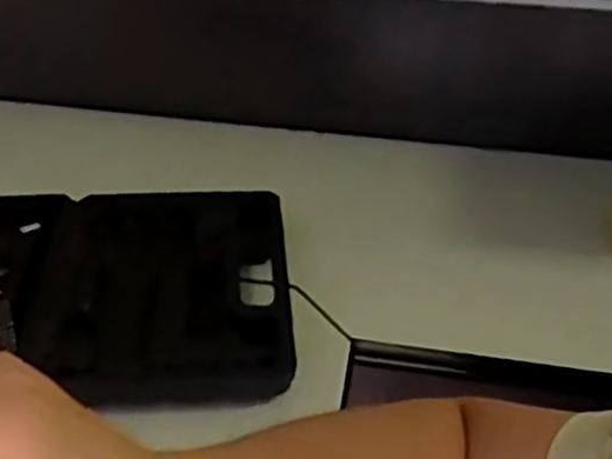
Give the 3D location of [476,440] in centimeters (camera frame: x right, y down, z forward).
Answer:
(8.0, 10.0, 36.1)

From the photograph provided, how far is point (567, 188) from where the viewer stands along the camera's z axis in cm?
68.9

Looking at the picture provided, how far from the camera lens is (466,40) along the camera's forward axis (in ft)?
2.341

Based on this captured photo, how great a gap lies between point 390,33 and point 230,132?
0.598 ft

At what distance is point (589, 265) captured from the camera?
24.50 inches

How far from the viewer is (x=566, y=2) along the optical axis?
26.81 inches

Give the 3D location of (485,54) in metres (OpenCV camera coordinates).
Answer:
(0.171, -0.167, 0.728)

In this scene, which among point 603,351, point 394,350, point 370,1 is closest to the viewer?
point 394,350

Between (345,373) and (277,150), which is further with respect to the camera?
(277,150)

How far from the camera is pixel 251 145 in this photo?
707 mm

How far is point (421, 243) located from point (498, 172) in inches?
5.06

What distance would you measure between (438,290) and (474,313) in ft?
0.119

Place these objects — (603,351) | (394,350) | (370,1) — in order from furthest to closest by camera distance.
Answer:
(370,1) → (603,351) → (394,350)

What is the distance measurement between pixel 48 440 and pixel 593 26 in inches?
25.42

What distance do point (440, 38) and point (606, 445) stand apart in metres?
0.491

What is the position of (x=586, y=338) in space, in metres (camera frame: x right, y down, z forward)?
(0.229, 0.089, 0.626)

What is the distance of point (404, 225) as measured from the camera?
65.0 centimetres

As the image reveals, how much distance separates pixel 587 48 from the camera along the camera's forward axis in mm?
710

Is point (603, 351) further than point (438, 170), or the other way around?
point (438, 170)

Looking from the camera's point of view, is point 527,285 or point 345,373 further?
point 527,285

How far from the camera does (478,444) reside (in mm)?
358

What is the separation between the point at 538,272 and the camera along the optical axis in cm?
63.0

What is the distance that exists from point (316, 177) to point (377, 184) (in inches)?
2.26
